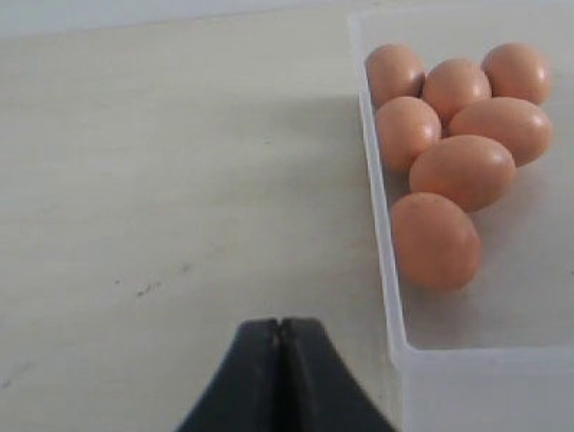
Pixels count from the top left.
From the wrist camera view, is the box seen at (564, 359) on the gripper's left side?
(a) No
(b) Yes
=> a
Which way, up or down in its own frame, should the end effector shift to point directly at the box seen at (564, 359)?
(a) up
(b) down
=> b
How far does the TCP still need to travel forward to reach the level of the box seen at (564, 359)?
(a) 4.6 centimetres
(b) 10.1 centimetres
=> b
